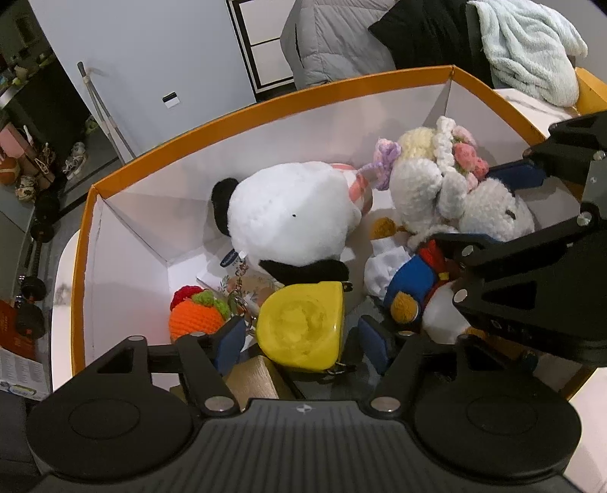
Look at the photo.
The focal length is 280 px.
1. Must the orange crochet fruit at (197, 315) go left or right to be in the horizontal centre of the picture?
right
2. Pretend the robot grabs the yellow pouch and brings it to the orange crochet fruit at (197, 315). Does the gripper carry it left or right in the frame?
left
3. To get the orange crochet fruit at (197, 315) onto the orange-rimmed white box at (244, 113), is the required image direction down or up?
up
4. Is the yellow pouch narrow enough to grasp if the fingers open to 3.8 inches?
yes
